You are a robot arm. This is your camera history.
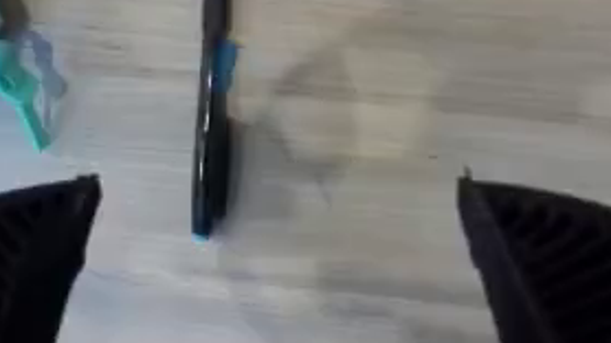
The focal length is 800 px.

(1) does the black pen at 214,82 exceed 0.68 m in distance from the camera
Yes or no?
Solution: no
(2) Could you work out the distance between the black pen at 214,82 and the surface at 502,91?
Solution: approx. 0.130 m
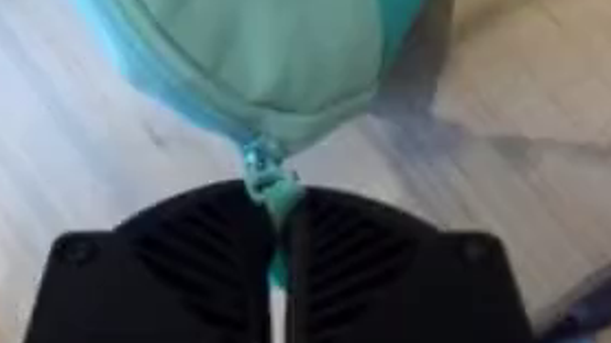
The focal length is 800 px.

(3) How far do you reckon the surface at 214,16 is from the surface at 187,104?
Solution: approx. 0.024 m
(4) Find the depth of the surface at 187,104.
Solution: approx. 0.207 m
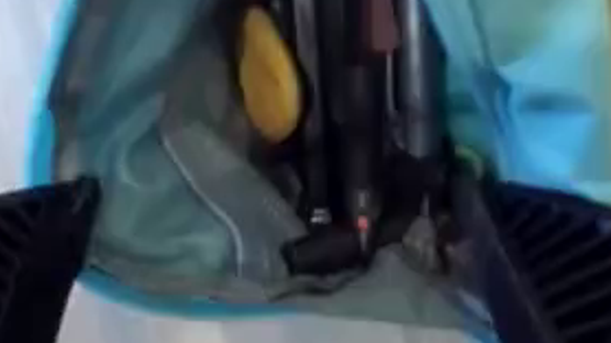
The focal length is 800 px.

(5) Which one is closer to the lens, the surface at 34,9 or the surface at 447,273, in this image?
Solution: the surface at 447,273
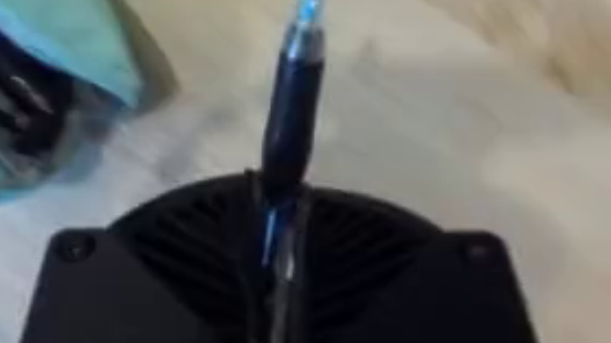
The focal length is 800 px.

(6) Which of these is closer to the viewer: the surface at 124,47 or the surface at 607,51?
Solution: the surface at 124,47
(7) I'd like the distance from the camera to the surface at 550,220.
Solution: approx. 0.391 m
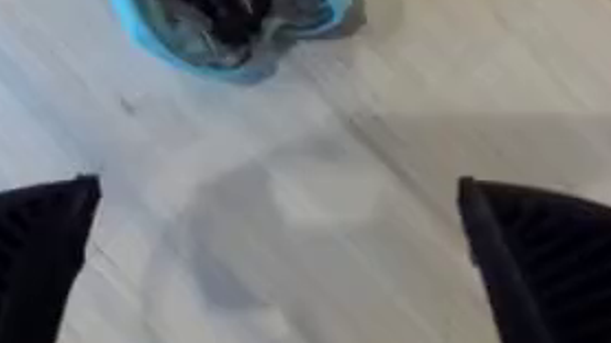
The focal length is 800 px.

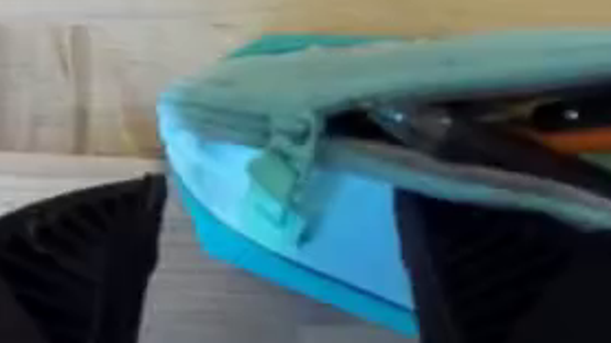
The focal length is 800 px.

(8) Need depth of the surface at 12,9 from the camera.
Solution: approx. 0.279 m
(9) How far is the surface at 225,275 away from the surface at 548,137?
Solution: approx. 0.123 m
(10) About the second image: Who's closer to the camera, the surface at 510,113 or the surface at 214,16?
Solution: the surface at 214,16
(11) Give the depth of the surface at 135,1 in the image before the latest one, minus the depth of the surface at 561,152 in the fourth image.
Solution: -0.070 m
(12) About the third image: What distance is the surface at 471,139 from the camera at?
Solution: approx. 0.224 m
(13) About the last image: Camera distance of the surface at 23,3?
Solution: approx. 0.279 m
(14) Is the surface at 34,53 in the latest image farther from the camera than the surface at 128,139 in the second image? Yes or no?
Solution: no
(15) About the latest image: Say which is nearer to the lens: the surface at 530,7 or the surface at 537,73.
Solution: the surface at 537,73
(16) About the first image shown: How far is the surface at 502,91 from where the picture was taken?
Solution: approx. 0.365 m
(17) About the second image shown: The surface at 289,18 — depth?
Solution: approx. 0.216 m
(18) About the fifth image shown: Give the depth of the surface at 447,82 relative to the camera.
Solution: approx. 0.403 m
